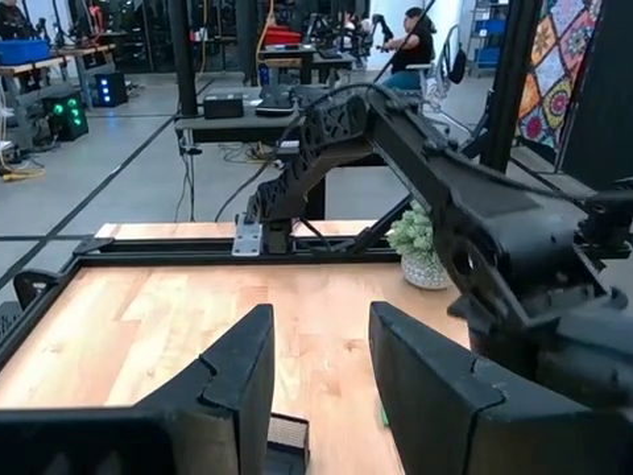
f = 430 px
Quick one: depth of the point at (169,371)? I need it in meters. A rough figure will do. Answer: Around 0.53 m.
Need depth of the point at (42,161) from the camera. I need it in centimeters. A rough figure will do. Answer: It's about 377 cm away.
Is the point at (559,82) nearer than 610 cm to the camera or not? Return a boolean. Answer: true
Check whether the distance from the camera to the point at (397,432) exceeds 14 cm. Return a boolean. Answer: false
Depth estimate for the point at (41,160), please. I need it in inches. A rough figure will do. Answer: It's 150 in away.
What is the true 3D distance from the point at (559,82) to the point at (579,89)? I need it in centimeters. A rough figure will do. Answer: Around 24 cm, point to point.
